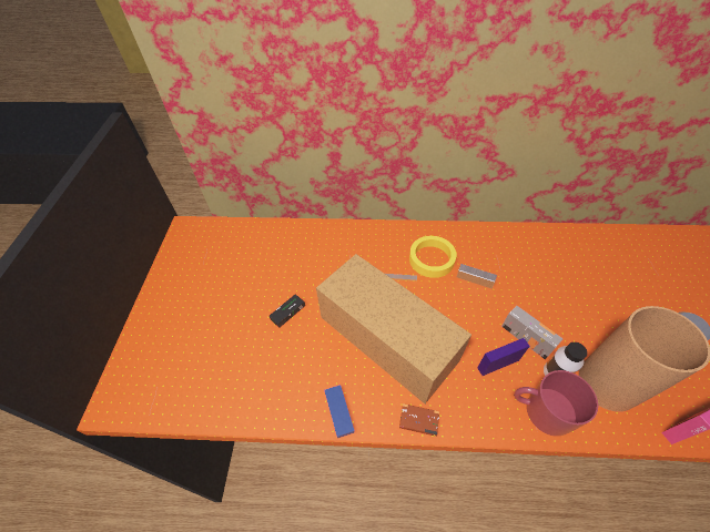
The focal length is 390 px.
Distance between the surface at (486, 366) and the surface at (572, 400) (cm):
15 centimetres
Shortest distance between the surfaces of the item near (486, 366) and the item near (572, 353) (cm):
4 centimetres
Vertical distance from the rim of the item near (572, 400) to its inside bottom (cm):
7 centimetres
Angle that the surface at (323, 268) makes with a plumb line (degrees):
90°
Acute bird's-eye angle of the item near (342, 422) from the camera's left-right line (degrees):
72°
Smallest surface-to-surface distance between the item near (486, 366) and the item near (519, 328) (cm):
3 centimetres
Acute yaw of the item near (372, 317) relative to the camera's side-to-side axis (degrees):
43°
